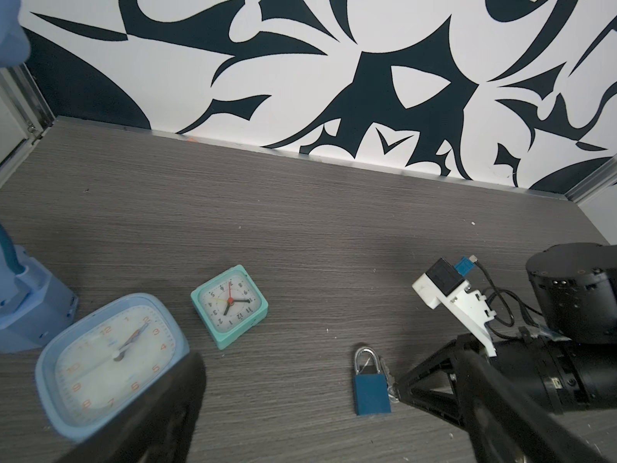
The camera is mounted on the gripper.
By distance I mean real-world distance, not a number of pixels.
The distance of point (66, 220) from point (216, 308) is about 21.8cm.
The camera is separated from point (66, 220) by 33.2cm.
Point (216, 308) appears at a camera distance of 28.0cm.
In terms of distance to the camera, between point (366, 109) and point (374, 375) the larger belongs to point (366, 109).
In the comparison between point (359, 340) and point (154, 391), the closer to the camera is point (154, 391).
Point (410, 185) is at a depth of 51.8cm.
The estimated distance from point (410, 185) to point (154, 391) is 52.7cm.
